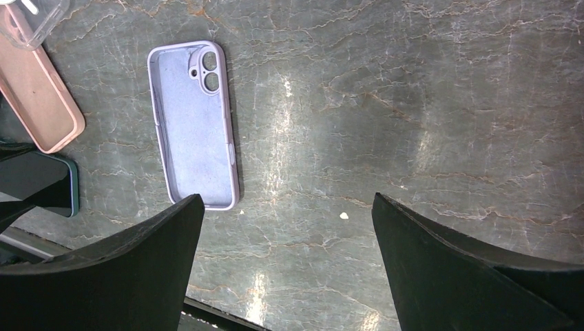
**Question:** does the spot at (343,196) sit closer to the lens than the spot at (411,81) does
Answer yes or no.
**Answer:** no

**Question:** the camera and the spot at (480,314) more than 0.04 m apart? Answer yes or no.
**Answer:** yes

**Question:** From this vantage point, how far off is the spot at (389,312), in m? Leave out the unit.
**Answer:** 0.268

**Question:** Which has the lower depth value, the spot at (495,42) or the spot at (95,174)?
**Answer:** spot at (495,42)

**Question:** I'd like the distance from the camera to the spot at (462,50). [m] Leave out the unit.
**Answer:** 0.205

